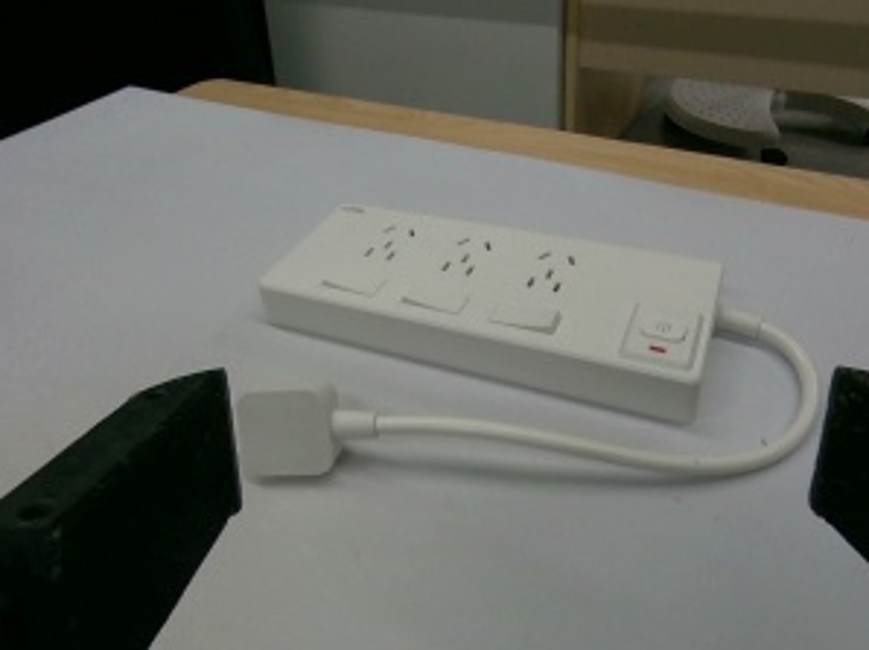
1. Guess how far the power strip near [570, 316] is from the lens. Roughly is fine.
around 0.28 meters
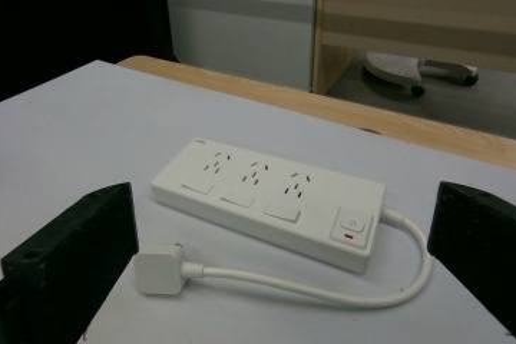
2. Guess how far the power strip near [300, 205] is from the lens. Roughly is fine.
around 0.27 meters
